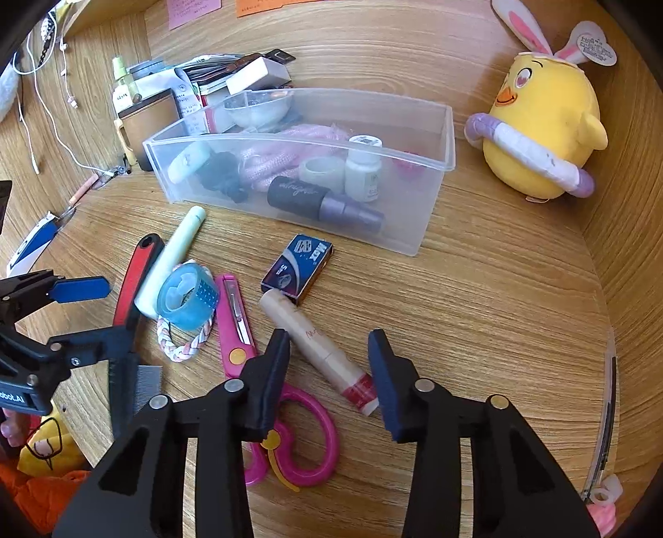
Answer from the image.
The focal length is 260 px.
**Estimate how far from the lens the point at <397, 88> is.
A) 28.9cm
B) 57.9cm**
A

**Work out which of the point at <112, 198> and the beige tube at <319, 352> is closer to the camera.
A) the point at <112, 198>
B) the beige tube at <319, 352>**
B

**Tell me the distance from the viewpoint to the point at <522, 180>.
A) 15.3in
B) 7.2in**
B

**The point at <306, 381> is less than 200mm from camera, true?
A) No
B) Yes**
B

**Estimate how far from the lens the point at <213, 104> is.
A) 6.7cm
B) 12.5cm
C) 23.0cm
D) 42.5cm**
C

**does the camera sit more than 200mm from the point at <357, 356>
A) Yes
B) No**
B

